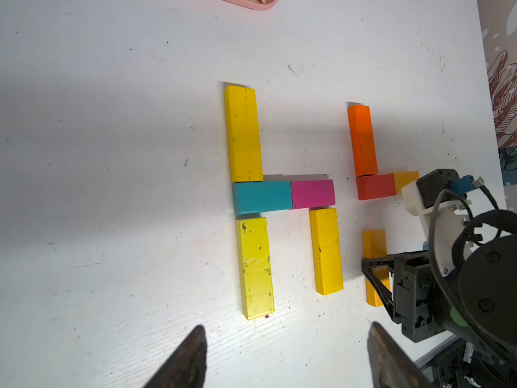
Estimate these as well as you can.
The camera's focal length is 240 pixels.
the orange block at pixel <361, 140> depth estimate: 31.2 cm
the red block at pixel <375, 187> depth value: 31.5 cm
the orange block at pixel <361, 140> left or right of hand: Right
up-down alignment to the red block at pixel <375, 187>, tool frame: Down: 4.0 cm
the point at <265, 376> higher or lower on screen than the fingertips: Lower
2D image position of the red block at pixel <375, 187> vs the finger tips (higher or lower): Higher
